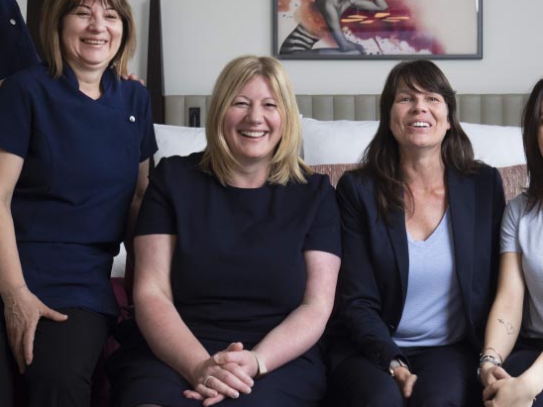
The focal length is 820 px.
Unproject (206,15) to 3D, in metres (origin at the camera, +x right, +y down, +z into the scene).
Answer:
(-0.33, -0.97, 4.24)

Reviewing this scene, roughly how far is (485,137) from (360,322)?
1.61m

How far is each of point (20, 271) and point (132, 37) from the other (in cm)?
62

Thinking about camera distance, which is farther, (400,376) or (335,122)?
(335,122)

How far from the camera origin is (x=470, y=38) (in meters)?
4.08

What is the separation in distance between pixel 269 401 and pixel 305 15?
2.84 metres

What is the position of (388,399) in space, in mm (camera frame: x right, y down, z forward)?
(240, 400, 1672)

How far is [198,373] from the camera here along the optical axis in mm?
1731

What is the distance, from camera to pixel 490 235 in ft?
6.51

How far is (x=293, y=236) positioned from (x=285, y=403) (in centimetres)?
38

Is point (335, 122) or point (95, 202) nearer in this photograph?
point (95, 202)

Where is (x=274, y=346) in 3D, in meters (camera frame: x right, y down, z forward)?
(0.01, 0.31, 1.80)

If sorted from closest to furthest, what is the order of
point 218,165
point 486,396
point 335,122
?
point 486,396
point 218,165
point 335,122

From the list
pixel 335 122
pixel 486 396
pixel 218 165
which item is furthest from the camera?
pixel 335 122

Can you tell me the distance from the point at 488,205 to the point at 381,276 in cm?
32

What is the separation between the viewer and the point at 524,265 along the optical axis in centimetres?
190

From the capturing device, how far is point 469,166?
205 cm

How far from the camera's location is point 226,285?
189 centimetres

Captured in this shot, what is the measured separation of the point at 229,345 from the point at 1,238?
535 millimetres

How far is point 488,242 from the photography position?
1972 mm

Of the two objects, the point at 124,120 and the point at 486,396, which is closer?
the point at 486,396

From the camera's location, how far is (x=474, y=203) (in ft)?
6.51

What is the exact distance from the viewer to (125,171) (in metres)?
1.98
